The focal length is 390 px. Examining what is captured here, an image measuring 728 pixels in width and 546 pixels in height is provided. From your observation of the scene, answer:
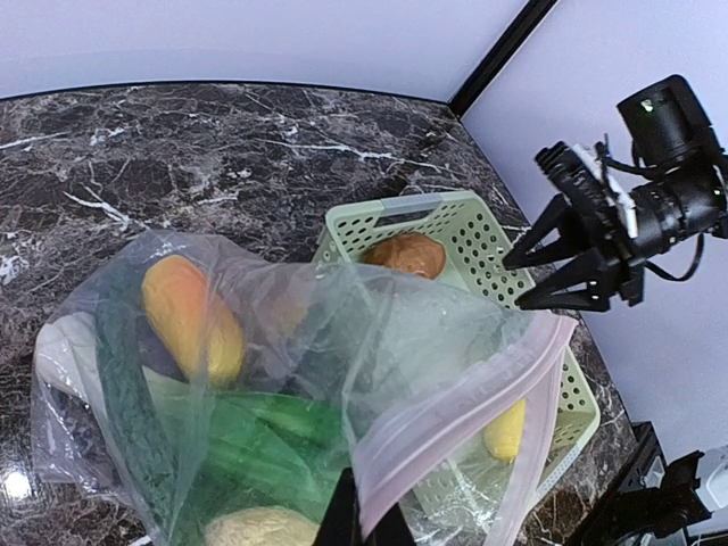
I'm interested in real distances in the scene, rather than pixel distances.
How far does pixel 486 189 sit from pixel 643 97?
37.4 centimetres

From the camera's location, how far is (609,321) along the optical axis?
575 millimetres

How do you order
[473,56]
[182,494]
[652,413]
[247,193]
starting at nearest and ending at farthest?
[182,494]
[247,193]
[652,413]
[473,56]

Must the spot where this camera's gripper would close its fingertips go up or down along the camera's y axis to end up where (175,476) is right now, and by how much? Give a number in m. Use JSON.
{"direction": "down", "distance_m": 0.070}

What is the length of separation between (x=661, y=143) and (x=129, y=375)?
16.85 inches

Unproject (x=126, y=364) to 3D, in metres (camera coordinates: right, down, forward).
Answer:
(-0.154, 0.061, 0.229)

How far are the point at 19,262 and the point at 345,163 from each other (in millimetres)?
384

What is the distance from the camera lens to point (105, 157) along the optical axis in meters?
0.337

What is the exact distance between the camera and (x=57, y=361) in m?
0.210

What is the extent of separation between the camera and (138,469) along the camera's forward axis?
0.664 ft

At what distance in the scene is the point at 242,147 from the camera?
0.423 meters

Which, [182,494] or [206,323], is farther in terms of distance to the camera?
[206,323]

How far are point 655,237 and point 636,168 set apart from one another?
0.218ft

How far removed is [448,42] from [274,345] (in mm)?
605

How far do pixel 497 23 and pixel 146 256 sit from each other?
687 millimetres

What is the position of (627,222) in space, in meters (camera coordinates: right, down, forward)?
(0.197, -0.038, 0.233)

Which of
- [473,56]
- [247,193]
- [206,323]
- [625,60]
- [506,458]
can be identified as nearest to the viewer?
[206,323]

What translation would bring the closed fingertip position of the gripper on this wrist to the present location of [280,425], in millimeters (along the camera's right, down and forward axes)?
(-47, 38, 129)

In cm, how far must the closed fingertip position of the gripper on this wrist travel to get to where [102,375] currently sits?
21.1

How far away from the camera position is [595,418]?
1.095ft

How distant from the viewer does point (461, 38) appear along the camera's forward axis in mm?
589

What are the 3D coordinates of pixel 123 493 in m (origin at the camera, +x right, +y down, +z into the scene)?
(-0.165, 0.156, 0.215)

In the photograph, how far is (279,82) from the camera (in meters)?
0.539

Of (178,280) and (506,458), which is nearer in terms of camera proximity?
(178,280)

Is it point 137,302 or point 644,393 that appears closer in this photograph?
point 137,302

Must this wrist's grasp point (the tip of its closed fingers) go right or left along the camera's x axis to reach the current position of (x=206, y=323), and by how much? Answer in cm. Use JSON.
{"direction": "left", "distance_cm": 10.3}

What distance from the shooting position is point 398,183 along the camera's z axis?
50.7 cm
